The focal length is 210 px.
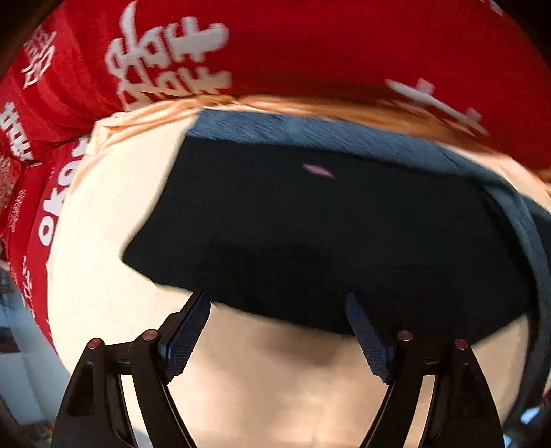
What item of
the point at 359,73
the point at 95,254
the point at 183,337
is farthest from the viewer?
the point at 95,254

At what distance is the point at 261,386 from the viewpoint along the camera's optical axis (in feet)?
0.50

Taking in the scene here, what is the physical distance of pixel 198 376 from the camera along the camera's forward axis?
0.15m

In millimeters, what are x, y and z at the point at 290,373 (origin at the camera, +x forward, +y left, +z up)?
(157, -12, -121)

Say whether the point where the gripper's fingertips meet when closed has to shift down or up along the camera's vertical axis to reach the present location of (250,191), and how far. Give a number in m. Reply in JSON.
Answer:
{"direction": "up", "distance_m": 0.074}

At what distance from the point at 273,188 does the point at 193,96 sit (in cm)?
17.7

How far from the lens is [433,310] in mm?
132

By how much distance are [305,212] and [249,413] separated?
194mm

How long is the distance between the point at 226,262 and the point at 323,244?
81 mm

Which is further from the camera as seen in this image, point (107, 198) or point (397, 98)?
point (107, 198)

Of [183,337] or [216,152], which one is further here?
[216,152]

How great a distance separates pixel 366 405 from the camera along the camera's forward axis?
0.14 m

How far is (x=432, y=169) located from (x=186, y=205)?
0.835ft

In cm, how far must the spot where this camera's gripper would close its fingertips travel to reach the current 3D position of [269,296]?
3.6

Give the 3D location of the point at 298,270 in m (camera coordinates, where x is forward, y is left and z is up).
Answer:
(0.163, -0.017, -0.028)

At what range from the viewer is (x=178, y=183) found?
20.7cm

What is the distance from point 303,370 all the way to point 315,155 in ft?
0.65

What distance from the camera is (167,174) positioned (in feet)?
0.70

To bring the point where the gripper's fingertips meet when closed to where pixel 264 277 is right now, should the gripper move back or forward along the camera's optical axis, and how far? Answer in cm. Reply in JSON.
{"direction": "forward", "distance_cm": 3.6}

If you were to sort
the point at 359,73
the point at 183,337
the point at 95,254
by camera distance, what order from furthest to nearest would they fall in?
the point at 95,254 > the point at 359,73 > the point at 183,337

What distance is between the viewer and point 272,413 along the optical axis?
14.6cm

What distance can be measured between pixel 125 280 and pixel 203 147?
0.17 m

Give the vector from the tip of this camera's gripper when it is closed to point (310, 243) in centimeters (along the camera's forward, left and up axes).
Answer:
(3.7, -2.6, 2.8)

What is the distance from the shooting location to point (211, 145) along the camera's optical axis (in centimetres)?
21.4

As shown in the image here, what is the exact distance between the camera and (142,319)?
0.17 metres

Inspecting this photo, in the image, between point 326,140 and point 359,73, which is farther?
point 326,140

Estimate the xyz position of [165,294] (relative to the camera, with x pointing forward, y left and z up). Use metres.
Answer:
(0.174, 0.104, -0.056)
